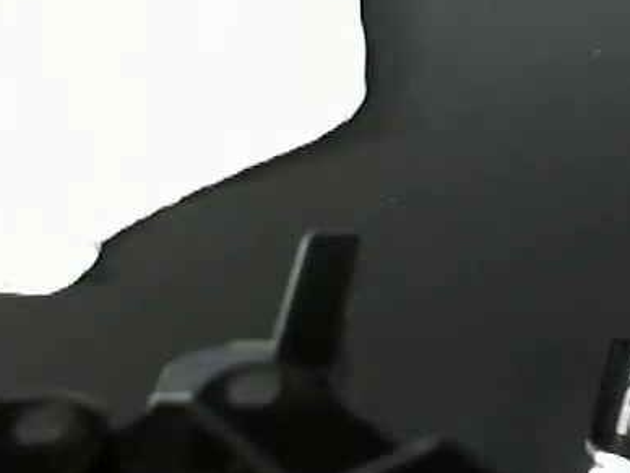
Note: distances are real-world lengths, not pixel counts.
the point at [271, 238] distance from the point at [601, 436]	8.7 in
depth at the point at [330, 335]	5.2 in
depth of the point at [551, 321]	22.5 in
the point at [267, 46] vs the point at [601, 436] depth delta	3.9 in
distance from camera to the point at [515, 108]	20.9 in
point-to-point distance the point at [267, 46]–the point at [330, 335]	15.5 in
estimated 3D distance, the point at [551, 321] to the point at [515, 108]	4.3 in
